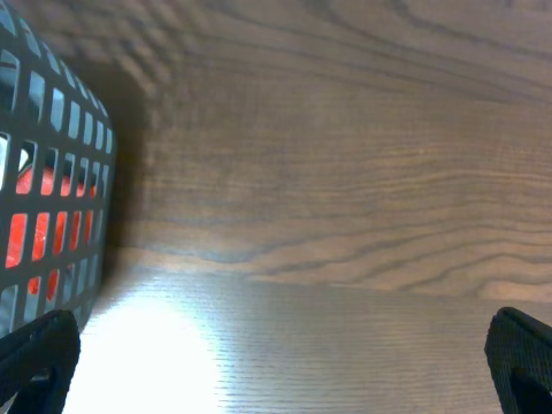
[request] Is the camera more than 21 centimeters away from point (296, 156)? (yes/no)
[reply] Yes
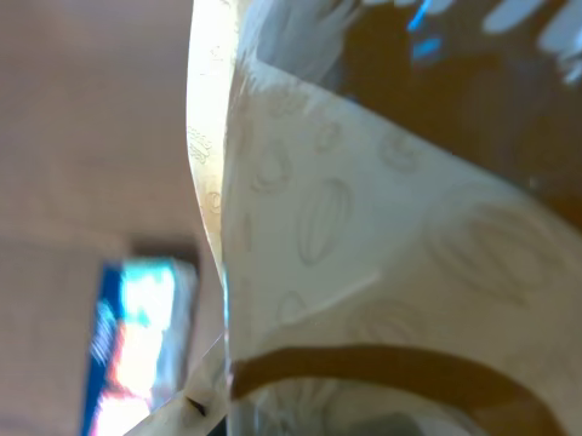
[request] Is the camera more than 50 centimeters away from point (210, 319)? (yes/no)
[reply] No
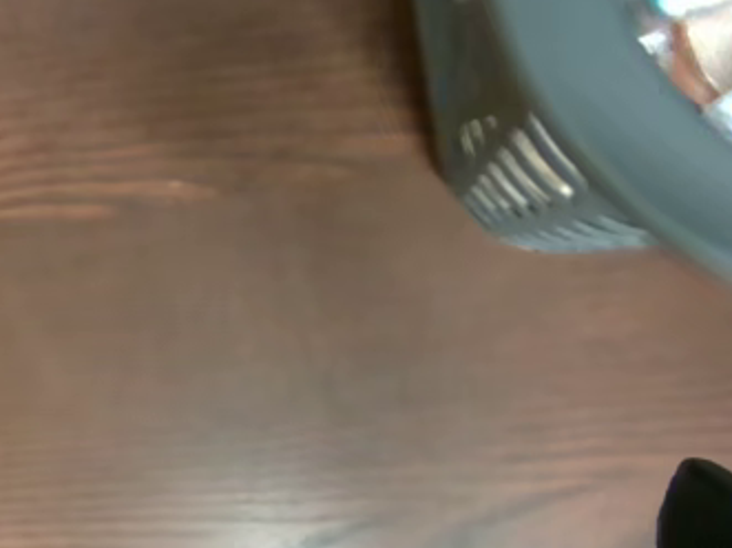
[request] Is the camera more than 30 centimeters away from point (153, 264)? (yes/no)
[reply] Yes
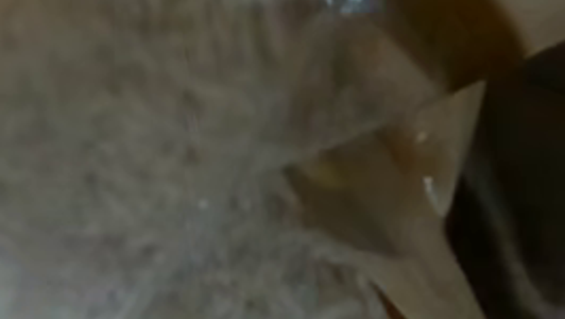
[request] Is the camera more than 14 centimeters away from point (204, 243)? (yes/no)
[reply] No
